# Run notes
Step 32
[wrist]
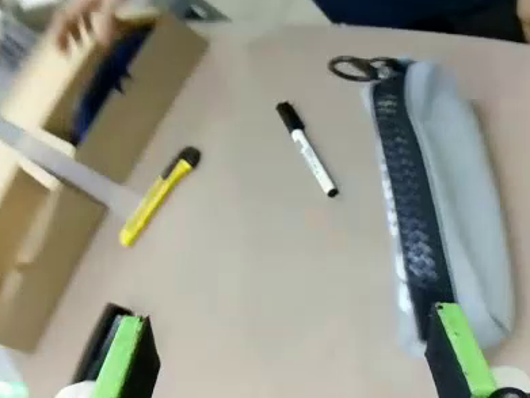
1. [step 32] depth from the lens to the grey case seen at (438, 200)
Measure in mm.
282
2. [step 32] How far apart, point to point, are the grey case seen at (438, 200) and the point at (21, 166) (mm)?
666
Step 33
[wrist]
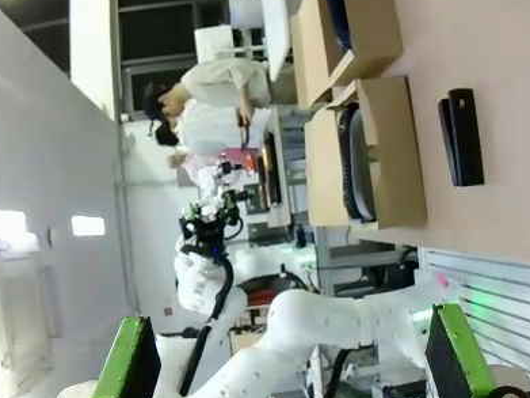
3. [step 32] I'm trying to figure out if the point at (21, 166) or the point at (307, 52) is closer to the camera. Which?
point at (307, 52)
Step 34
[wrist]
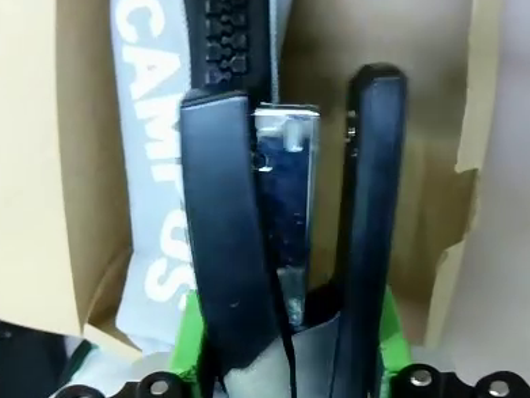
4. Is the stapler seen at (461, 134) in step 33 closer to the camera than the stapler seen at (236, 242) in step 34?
no
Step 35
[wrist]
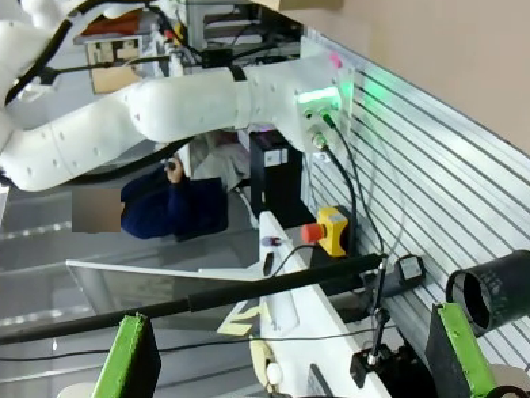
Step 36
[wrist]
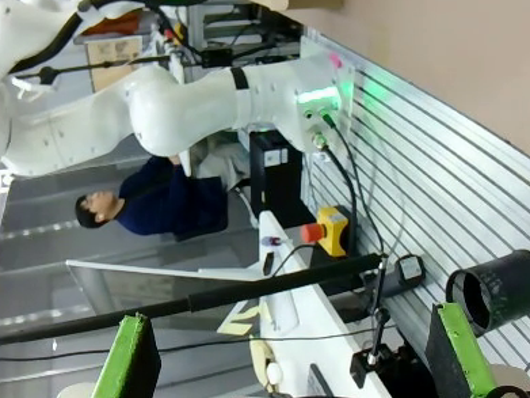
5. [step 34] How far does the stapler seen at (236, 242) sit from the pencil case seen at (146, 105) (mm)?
116
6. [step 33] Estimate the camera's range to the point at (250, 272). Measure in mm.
2565
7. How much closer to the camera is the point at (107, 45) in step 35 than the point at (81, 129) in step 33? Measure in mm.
1709
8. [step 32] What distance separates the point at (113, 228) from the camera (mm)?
629
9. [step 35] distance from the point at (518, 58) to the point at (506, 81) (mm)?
24
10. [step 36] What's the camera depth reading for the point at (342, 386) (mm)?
890
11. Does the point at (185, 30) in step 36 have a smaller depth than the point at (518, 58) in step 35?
no
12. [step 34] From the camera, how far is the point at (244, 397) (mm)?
128
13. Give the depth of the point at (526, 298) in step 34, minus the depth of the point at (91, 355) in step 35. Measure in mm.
-2928
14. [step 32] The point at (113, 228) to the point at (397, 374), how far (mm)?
427
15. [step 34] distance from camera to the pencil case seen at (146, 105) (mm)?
211
